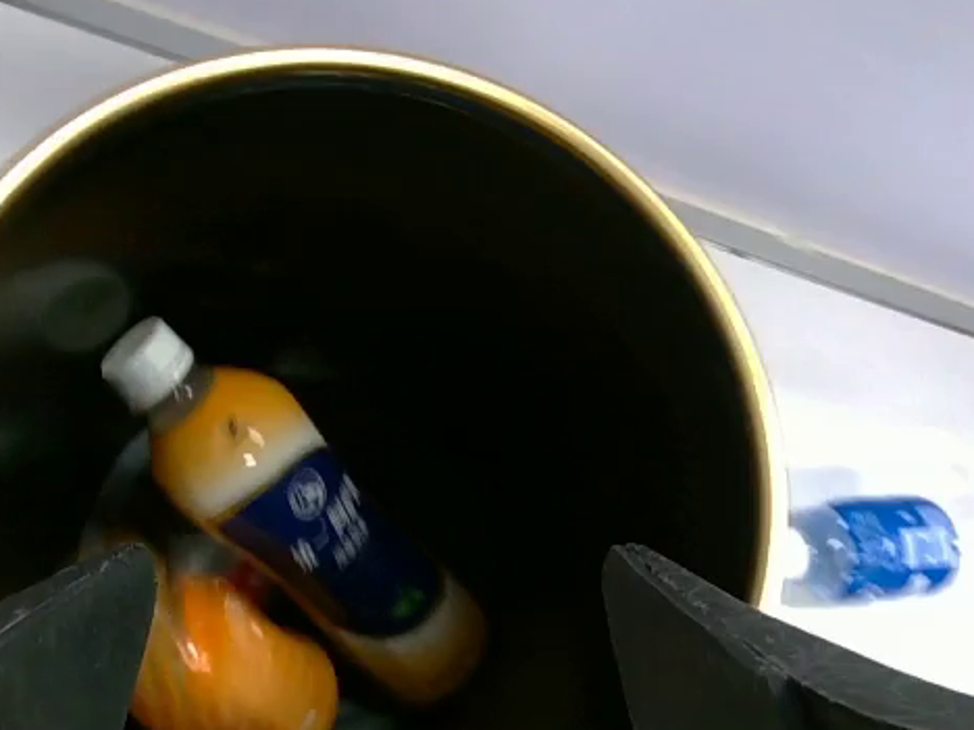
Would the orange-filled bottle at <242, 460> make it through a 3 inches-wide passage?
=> Yes
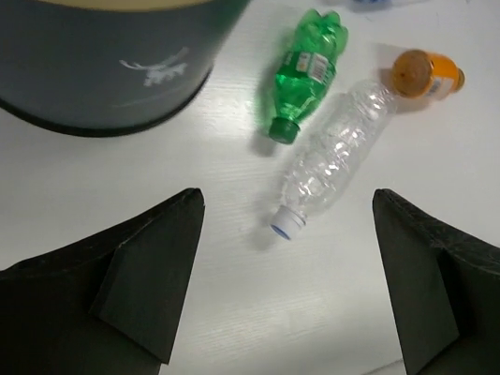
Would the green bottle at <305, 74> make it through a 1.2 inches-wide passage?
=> No
